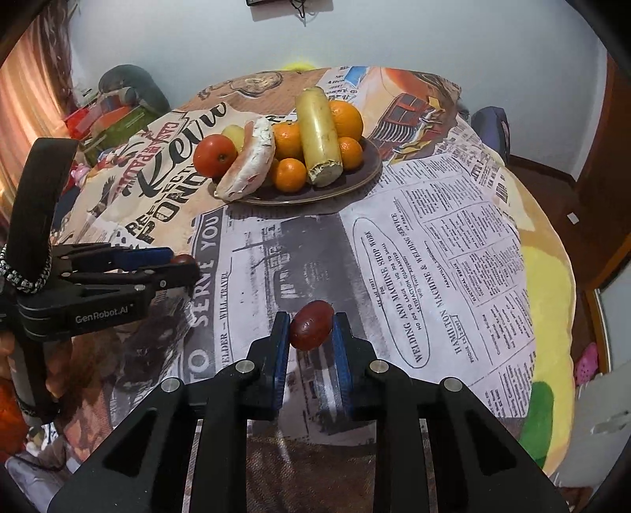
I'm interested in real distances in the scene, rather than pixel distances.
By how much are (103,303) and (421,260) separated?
213 mm

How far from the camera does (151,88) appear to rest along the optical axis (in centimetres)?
100.3

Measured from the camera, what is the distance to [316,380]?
13.8 cm

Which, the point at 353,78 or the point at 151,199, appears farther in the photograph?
the point at 353,78

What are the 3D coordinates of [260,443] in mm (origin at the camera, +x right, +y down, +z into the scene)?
(-28, 106, 111)

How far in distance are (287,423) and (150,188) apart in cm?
35.9

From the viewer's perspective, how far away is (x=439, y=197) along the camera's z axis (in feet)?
0.696

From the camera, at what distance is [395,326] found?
0.152 metres

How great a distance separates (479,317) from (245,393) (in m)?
0.160

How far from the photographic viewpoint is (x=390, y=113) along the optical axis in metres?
0.329

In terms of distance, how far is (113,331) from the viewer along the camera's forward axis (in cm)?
14.8

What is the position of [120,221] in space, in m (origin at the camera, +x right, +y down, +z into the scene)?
(-0.251, -0.054, 0.253)

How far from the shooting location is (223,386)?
63mm

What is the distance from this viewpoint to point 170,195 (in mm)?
270

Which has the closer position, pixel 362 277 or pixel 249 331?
pixel 249 331

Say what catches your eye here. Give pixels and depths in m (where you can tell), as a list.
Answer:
- printed newspaper-pattern cloth (434, 253): 0.178 m
- curtain (28, 103)

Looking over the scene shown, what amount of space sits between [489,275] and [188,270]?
0.241 metres
